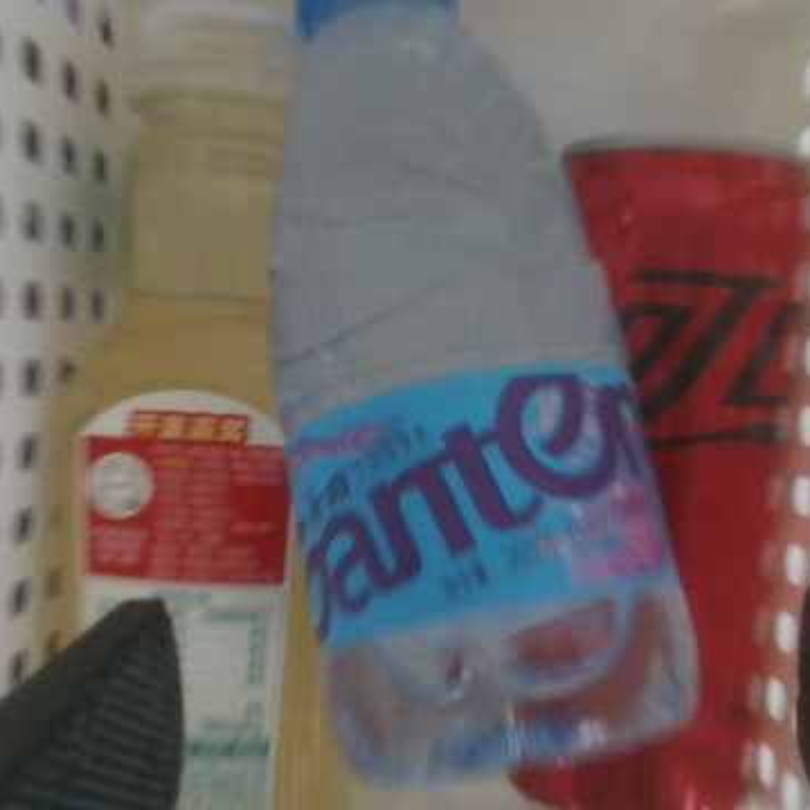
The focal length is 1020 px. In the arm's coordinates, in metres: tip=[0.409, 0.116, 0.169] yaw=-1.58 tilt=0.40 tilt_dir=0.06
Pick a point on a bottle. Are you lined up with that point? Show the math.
Bottle: pixel (500, 615)
Going straight down, the gripper lands at: (505, 600)
Offset right in the picture ≈ -0.001 m
Offset up in the picture ≈ -0.002 m
Picture right, in the arm's axes = (cos(yaw), sin(yaw)) = (cos(-1.58), sin(-1.58)) = (-0.009, -1.000)
Picture up, in the arm's axes = (-sin(yaw), cos(yaw)) = (1.000, -0.009)
Move = offset right × picture right + offset up × picture up = -0.001 × (-0.009, -1.000) + (-0.002) × (1.000, -0.009) = (-0.002, 0.001) m
New position = tip + move = (0.409, 0.116) + (-0.002, 0.001) = (0.407, 0.117) m
Distance to move = √((-0.002)² + 0.001²) = 0.002 m
Lined up (within 0.02 m)? 0.002 < 0.02, so yes
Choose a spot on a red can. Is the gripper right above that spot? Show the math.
Red can: pixel (691, 210)
Going straight down, the gripper lands at: (505, 600)
Offset right in the picture ≈ 0.043 m
Offset up in the picture ≈ 0.070 m
Picture right, in the arm's axes = (cos(yaw), sin(yaw)) = (cos(-1.58), sin(-1.58)) = (-0.009, -1.000)
Picture up, in the arm's axes = (-sin(yaw), cos(yaw)) = (1.000, -0.009)
Move = offset right × picture right + offset up × picture up = 0.043 × (-0.009, -1.000) + 0.070 × (1.000, -0.009) = (0.070, -0.044) m
New position = tip + move = (0.409, 0.116) + (0.070, -0.044) = (0.479, 0.072) m
Distance to move = √(0.070² + (-0.044)²) = 0.083 m
Lined up (within 0.02 m)? 0.083 ≥ 0.02, so no
